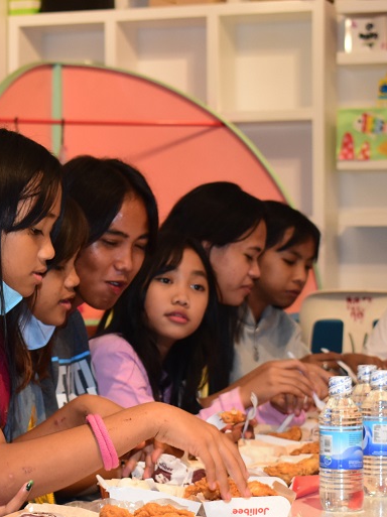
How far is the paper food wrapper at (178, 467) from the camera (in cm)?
310.0
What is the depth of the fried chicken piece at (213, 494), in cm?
295.2
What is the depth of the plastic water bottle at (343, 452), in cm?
297.9
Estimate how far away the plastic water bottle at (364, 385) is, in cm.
327.7
